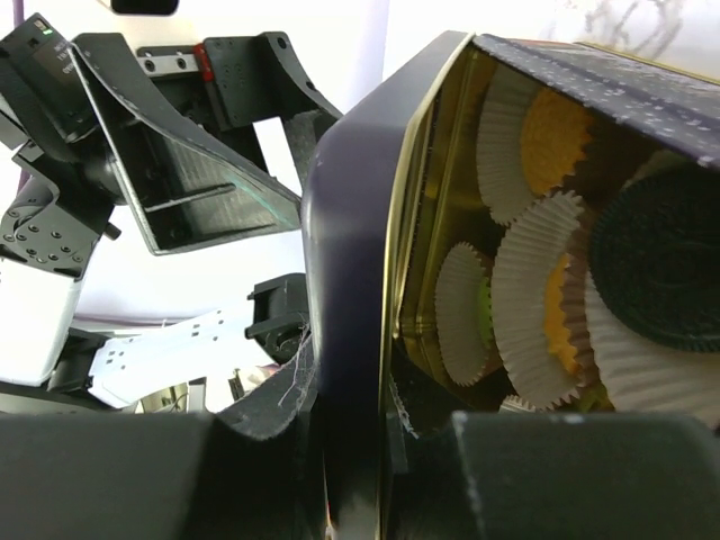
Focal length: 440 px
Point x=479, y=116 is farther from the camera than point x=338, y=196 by 13.5 cm.
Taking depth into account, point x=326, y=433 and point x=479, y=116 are 17.1 cm apart.
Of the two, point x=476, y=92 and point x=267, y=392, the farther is point x=476, y=92.
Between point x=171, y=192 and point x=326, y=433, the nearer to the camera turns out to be point x=326, y=433.
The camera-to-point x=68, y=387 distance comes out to 44.5 cm.
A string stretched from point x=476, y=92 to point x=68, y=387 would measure 47.3 cm.
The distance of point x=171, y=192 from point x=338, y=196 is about 17.1 cm.
